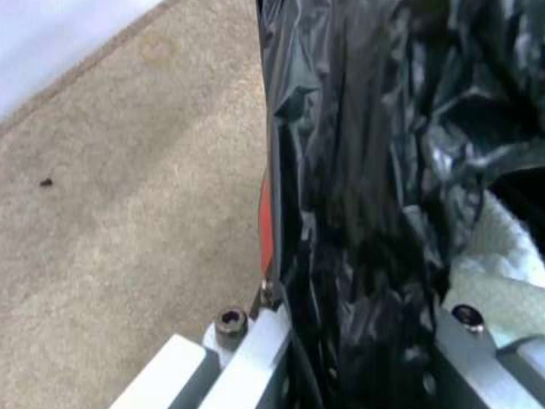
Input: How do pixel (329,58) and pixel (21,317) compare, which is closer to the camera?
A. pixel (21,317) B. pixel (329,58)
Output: B
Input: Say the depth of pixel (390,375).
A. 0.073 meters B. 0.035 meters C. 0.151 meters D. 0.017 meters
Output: A
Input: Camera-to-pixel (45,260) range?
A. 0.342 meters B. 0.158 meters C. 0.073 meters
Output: A
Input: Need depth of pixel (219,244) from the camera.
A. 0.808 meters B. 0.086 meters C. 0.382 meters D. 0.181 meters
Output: C
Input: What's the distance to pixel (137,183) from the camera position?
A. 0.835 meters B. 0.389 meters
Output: B
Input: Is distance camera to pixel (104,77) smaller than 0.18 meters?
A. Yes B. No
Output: B
